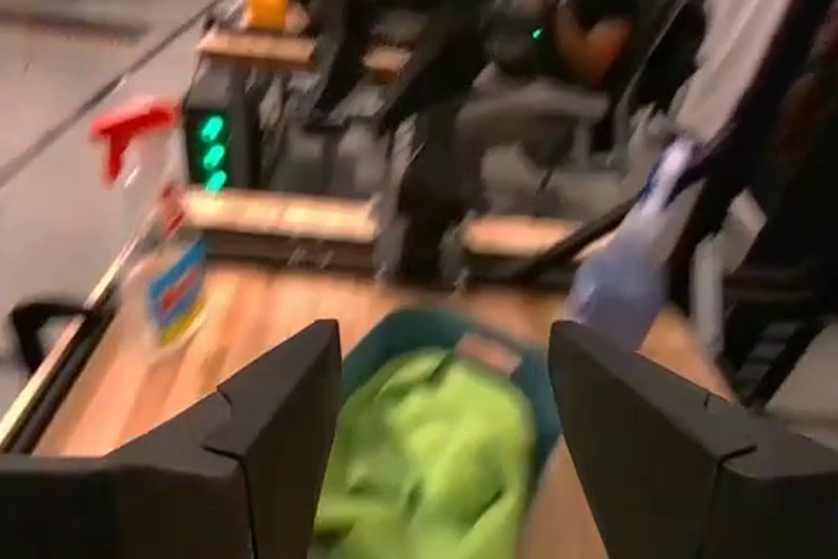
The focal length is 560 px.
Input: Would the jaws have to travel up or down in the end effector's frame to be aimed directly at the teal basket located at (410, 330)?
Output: Down.
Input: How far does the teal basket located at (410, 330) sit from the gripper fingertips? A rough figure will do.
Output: 0.45 meters.
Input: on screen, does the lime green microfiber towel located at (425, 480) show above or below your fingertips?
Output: Below.
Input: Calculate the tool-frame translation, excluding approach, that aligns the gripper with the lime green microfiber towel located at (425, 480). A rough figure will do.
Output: Right by 0.01 meters and down by 0.23 meters.
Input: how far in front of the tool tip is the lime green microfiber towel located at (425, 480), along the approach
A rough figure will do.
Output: 0.22 meters.
